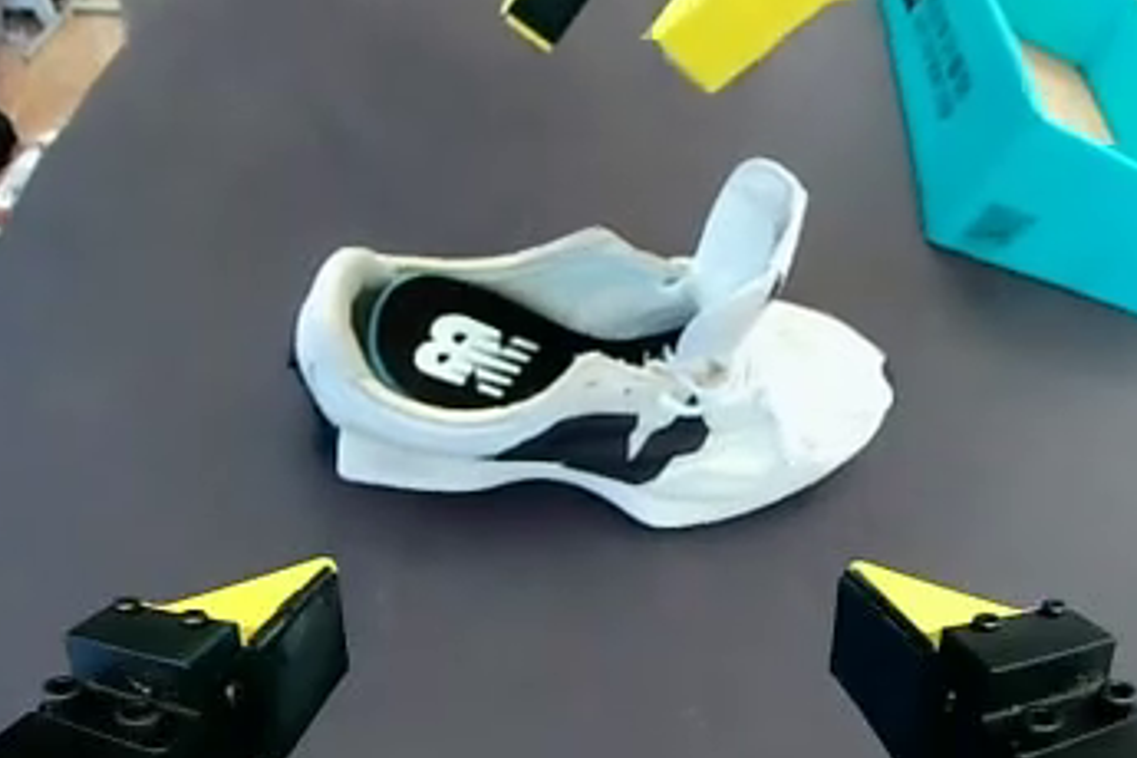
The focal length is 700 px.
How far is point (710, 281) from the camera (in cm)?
28.3
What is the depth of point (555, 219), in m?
0.42
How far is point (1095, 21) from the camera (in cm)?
58.2
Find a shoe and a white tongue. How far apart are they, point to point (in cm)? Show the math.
Shoe: at (601, 367), depth ≈ 24.8 cm
White tongue: at (756, 219), depth ≈ 25.6 cm
Gap in the image plane ≈ 8.1 cm
Depth gap = 25.6 - 24.8 = 0.8 cm
Distance = √(gap in the image plane² + depth gap²) = √(8.1² + 0.8²) = 8.1 cm
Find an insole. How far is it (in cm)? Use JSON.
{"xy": [463, 350], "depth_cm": 28.7}
